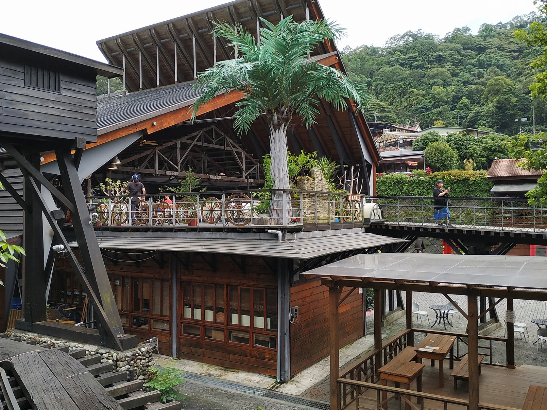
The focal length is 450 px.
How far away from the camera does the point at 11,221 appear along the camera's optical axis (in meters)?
13.5

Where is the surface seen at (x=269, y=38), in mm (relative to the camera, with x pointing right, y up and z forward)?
(-101, 4267, 11547)

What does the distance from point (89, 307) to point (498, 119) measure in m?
55.1

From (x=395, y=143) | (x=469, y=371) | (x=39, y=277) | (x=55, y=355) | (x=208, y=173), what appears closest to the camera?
(x=55, y=355)

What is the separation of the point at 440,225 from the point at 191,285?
9507 mm

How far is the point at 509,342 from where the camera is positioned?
11.1 meters

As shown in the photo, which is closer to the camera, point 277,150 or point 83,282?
point 83,282

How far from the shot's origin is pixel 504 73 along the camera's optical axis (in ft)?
215

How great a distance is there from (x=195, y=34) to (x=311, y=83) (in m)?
11.0

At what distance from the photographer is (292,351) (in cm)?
1172

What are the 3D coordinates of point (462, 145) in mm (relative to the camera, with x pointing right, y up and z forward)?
(16739, 5308, 41299)

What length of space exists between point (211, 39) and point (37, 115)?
13.8 meters

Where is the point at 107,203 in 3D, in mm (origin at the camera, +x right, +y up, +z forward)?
(-5343, 45, 14366)

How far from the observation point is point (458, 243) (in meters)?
17.6

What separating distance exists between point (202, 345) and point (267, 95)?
23.6ft

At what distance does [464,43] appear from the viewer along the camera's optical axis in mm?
79056

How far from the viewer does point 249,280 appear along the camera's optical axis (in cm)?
1211

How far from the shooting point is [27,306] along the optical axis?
9.83 metres

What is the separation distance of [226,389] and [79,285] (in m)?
6.82

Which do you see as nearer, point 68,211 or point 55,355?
point 55,355

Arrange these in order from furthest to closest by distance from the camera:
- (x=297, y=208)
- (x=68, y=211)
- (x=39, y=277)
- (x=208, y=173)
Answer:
(x=208, y=173)
(x=68, y=211)
(x=297, y=208)
(x=39, y=277)

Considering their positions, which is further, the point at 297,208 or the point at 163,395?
the point at 297,208

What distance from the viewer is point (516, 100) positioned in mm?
54623
